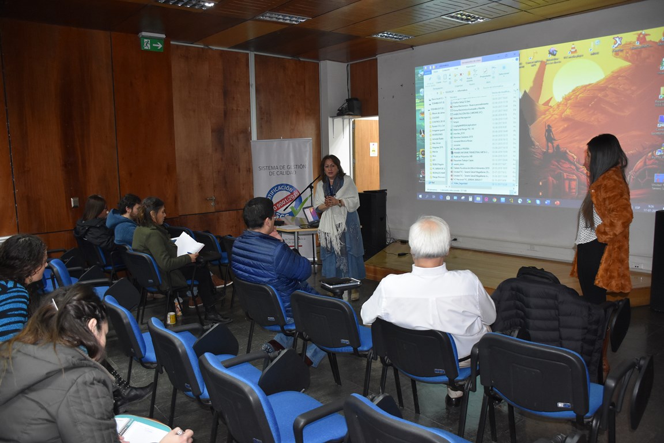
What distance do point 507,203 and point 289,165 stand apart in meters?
3.14

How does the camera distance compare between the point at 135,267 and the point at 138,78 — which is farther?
the point at 138,78

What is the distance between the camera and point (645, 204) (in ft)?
17.3

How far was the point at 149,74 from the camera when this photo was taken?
6602mm

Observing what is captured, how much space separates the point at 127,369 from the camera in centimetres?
384

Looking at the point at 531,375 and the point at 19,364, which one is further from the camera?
the point at 531,375

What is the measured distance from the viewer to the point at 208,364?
6.11 ft

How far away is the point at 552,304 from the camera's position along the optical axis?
2471 mm

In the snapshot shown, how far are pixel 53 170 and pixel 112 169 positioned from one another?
2.23ft

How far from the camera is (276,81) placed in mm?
8141

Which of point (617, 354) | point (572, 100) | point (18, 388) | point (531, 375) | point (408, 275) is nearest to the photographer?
point (18, 388)

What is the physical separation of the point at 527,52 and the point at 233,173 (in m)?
4.49

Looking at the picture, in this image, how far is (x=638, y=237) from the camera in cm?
536

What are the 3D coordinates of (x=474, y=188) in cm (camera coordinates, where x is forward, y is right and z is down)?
(676, 195, -45)

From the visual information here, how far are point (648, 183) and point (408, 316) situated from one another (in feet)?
13.6

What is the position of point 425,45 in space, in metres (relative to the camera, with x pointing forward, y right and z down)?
(7.24, 1.37, -2.57)

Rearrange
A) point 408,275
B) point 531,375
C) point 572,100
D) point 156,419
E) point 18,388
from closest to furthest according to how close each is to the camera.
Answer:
point 18,388, point 531,375, point 408,275, point 156,419, point 572,100

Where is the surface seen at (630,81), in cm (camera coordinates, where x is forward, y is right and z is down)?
(527, 317, -149)

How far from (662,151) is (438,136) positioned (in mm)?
2794

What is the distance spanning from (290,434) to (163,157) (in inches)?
217

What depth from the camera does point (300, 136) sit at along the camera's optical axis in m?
8.54

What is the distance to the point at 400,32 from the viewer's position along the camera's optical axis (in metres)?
6.61

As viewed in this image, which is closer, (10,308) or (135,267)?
(10,308)
